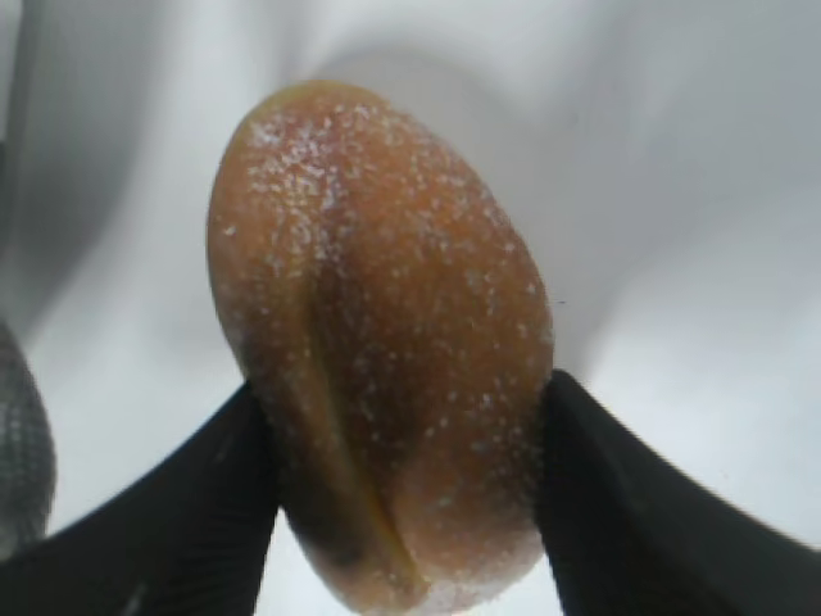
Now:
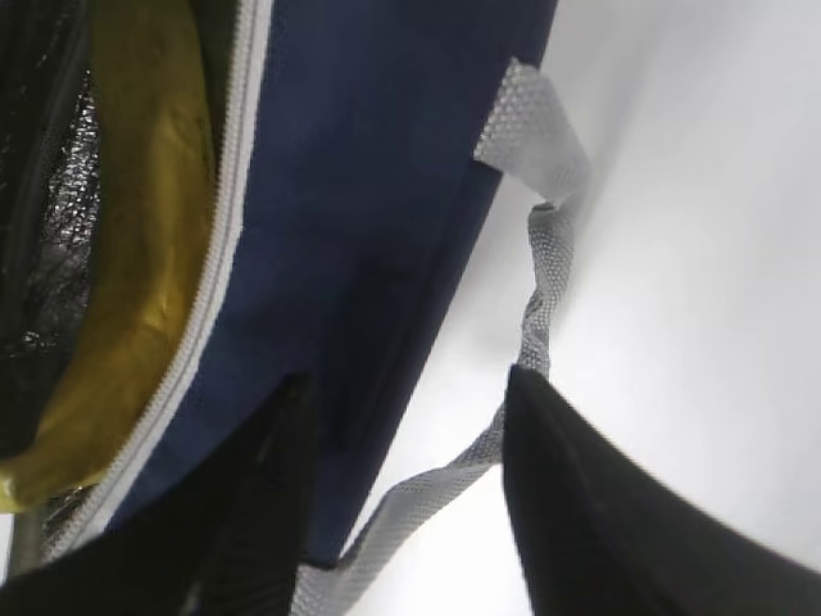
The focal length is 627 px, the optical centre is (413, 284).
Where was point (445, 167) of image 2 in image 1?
out of view
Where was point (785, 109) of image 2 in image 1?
out of view
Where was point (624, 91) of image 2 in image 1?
out of view
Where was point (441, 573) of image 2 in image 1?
out of view
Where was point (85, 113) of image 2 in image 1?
out of view
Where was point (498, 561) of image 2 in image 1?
out of view
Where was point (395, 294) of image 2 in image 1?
out of view
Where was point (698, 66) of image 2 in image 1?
out of view
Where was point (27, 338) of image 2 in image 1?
out of view
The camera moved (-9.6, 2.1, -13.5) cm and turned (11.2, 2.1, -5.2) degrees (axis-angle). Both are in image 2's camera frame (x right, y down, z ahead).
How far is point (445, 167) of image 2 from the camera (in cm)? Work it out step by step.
Same point in image 1: out of view, so can't triangulate
Depth ≈ 12.9 cm
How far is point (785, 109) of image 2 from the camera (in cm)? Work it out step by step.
Same point in image 1: out of view, so can't triangulate
Depth ≈ 27.0 cm
